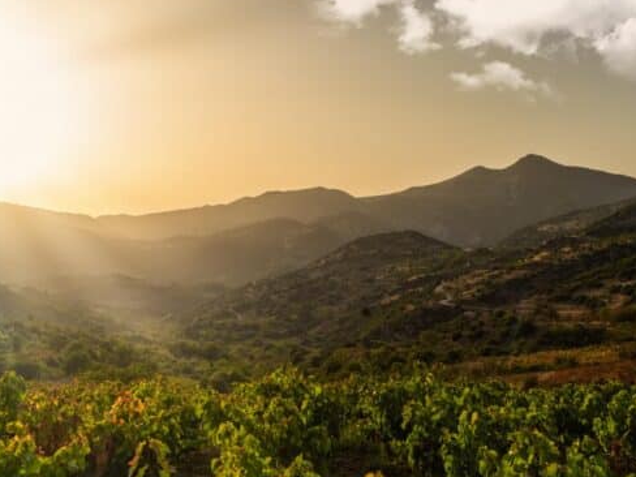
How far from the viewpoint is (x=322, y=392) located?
69.7ft

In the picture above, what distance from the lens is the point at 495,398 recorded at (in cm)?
2199

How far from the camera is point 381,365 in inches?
2882

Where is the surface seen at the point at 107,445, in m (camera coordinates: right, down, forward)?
(-5.62, 5.56, 15.27)

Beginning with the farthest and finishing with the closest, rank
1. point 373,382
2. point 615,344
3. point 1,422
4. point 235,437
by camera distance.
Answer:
point 615,344 > point 373,382 > point 1,422 > point 235,437

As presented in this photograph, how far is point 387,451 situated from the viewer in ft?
71.1

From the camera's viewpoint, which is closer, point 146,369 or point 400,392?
point 400,392

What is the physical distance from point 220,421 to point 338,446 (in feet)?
15.7

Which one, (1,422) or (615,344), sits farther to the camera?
(615,344)

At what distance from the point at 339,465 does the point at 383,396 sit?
3.12 m

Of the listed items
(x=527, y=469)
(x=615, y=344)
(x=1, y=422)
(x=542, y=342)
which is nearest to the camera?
(x=527, y=469)

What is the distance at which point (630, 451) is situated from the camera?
56.5ft

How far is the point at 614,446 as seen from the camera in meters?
18.1

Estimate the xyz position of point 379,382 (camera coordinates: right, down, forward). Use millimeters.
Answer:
(3197, 7395, 28604)

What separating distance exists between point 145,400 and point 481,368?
46.4m

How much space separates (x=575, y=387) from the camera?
24675mm

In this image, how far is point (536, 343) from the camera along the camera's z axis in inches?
3030

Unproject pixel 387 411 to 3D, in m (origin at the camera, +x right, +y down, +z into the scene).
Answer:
(2.66, 6.55, 21.11)

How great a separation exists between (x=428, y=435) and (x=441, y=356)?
62983 millimetres

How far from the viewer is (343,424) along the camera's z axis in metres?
22.7

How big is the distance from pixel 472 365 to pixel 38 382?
46552 millimetres

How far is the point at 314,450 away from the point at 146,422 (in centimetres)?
509

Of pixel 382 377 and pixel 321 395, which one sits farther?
pixel 382 377
